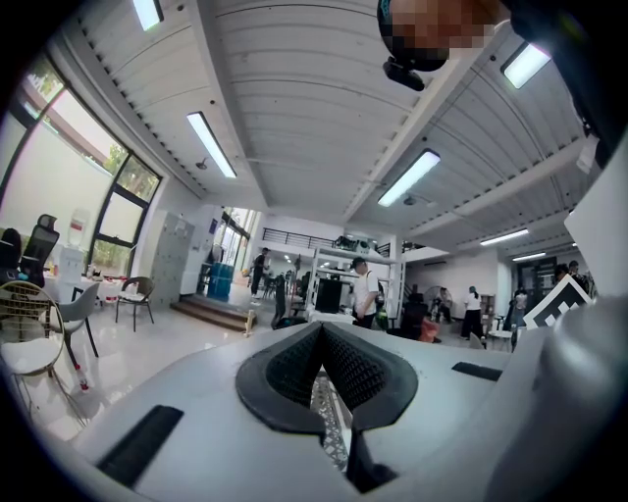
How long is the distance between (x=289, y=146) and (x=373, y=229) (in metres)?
2.747

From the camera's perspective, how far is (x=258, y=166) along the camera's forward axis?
2.257 metres

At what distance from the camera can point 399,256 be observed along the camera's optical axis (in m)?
3.541

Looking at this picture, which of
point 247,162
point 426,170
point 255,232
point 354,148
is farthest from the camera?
point 255,232

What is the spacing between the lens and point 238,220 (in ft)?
17.128

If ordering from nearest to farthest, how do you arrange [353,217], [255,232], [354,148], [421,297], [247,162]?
[354,148], [247,162], [421,297], [353,217], [255,232]

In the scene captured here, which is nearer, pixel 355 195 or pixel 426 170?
pixel 426 170

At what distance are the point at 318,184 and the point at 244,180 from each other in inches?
60.69

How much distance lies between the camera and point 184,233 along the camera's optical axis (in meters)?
2.537

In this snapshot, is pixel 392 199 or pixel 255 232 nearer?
pixel 392 199

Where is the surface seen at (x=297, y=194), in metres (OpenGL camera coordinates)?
(-0.410, 1.190, -3.023)

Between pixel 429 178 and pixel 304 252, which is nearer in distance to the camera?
pixel 429 178

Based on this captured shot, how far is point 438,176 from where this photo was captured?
1730 mm

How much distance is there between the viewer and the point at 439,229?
3.168 metres

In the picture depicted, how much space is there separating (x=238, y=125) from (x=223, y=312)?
10.225ft

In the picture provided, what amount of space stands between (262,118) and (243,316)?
3220mm

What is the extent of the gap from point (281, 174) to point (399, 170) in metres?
1.949

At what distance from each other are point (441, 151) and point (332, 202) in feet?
7.213

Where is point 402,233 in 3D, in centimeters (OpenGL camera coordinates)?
(230.8, 44.7, -366.1)

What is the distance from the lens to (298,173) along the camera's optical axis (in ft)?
7.715

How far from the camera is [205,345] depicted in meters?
1.537

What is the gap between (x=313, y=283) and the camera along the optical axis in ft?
9.200

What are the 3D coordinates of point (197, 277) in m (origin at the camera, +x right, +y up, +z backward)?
(-2.955, -0.685, -3.060)
